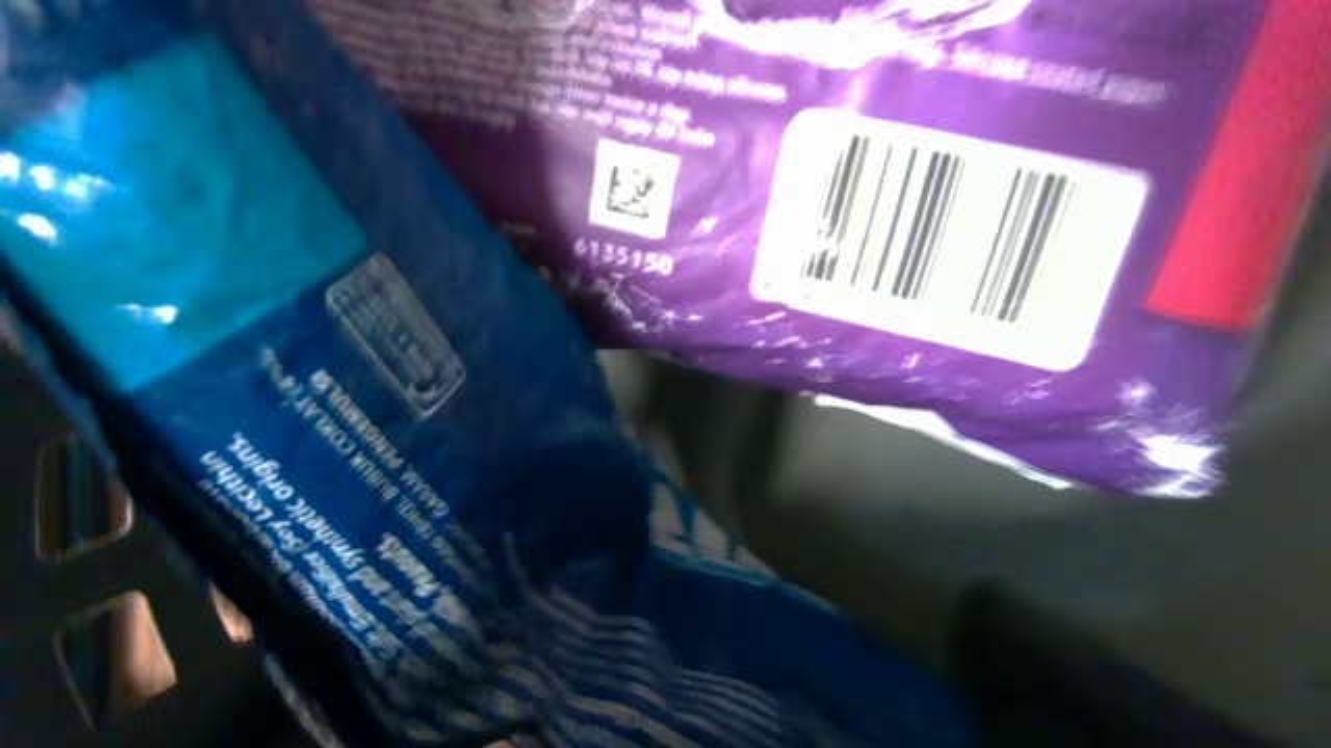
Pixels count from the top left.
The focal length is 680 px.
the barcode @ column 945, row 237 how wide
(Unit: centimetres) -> about 1.9 centimetres
